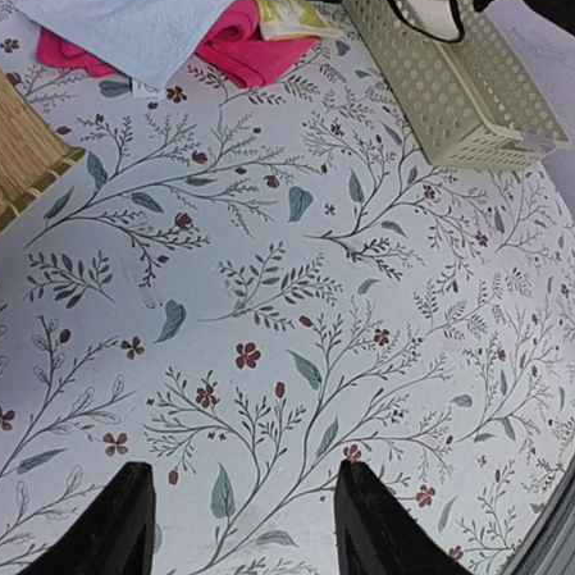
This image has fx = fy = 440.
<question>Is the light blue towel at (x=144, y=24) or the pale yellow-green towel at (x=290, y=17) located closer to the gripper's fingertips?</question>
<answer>light blue towel</answer>
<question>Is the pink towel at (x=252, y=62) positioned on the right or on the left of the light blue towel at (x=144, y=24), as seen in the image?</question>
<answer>right</answer>
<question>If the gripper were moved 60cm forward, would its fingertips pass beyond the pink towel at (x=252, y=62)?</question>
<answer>Yep.</answer>
